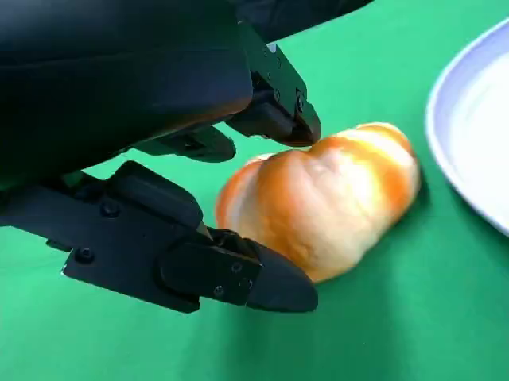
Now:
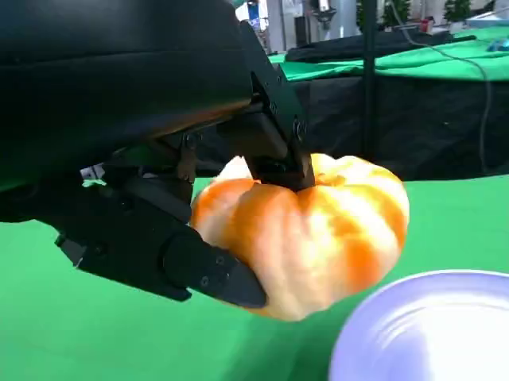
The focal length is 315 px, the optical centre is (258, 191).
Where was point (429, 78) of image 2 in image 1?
out of view
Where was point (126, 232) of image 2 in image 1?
on the gripper
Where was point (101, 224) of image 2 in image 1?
on the gripper
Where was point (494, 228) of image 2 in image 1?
out of view
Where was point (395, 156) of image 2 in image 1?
out of view
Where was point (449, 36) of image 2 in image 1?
out of view
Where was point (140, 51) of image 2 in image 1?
on the gripper
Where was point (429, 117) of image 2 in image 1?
out of view
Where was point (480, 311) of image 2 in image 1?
out of view
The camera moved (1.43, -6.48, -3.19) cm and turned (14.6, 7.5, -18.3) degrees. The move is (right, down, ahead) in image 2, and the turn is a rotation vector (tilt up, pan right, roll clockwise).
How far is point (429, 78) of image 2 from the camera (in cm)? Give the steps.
In image 1: out of view, so can't triangulate
Estimated depth ≈ 65.1 cm
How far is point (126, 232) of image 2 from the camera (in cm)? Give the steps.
In image 1: it moves with the camera, so can't triangulate
Estimated depth ≈ 8.6 cm
